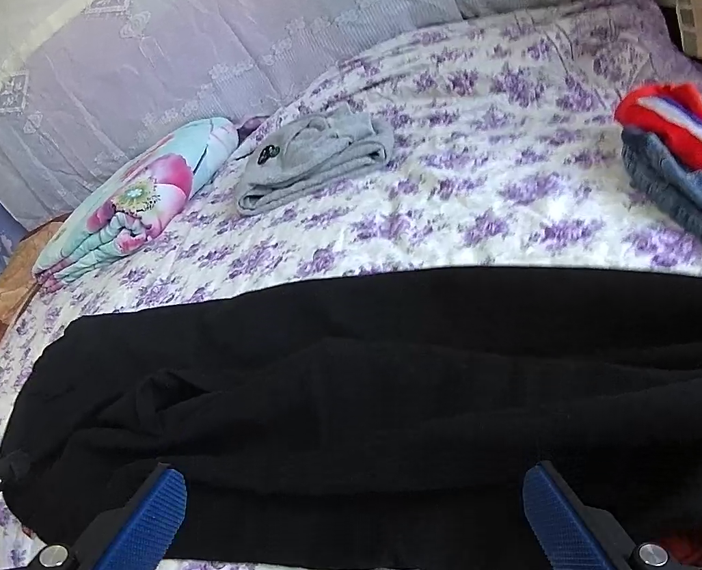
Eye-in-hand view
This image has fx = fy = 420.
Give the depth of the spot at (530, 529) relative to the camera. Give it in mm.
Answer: 138 millimetres
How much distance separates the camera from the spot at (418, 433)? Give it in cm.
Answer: 17.1 centimetres
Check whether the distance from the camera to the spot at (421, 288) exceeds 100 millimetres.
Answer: Yes
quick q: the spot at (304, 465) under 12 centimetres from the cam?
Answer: No
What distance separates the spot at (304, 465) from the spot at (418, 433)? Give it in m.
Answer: 0.062 metres
